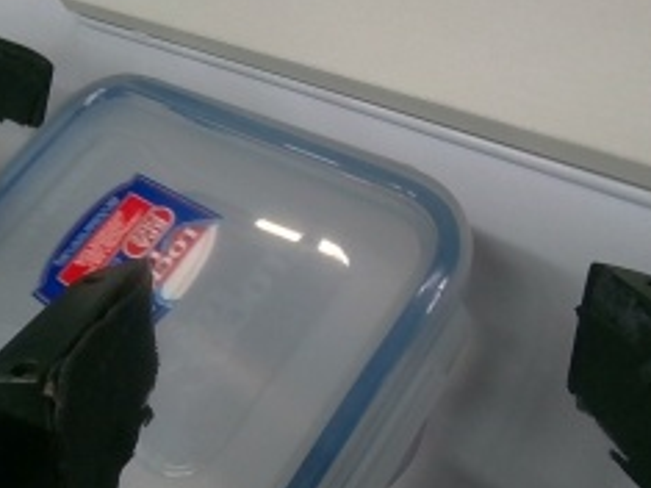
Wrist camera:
> please estimate depth for the box seen at (x=203, y=314)
Measure in centimeters.
11.6 cm.
> please estimate depth for point (x=464, y=117)
Measure in centimeters.
17.8 cm.
> please estimate depth for point (x=328, y=225)
Measure in centimeters.
12.0 cm.
> please estimate depth for point (x=308, y=339)
Measure in centimeters.
10.8 cm.
> please estimate depth for point (x=616, y=472)
Measure in centimeters.
12.8 cm.
> please estimate depth for point (x=488, y=4)
Measure in centimeters.
19.5 cm.
> How far into the scene is point (x=491, y=411), counting from the camera? Measure in centimeters.
14.2 cm.
